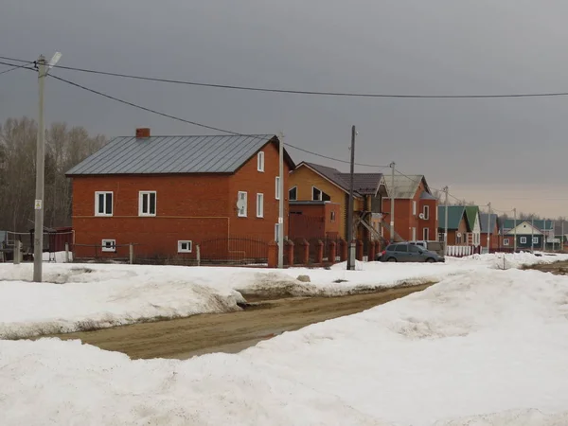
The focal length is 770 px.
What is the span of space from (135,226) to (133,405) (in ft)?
126

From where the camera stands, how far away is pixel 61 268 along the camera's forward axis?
101 feet

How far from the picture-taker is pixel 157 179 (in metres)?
44.6

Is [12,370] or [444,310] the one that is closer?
[12,370]

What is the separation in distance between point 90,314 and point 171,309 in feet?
7.44

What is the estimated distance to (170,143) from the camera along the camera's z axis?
48.9 m

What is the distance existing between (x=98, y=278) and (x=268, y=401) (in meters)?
21.0

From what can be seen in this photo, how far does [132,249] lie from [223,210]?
18.1ft

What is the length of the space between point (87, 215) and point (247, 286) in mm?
24330

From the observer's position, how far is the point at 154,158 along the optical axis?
153ft

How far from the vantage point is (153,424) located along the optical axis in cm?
661

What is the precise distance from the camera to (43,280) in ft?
94.4

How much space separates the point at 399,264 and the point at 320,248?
517 centimetres

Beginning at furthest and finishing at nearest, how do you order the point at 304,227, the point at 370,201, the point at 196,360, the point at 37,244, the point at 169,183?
the point at 370,201 → the point at 304,227 → the point at 169,183 → the point at 37,244 → the point at 196,360

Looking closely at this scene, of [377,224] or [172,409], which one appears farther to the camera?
[377,224]

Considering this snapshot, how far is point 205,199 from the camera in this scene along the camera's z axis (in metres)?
43.3

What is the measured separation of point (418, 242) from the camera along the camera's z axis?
58.1m

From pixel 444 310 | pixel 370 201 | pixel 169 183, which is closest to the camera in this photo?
pixel 444 310

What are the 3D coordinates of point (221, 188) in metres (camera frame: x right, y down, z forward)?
(-3.46, -1.35, 42.91)

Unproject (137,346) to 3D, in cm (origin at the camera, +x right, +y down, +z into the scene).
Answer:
(-255, 233, 1341)

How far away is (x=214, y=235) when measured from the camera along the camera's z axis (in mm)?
42812

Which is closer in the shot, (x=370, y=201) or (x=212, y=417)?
(x=212, y=417)

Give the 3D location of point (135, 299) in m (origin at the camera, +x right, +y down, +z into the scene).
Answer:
(-3.61, 2.11, 18.77)
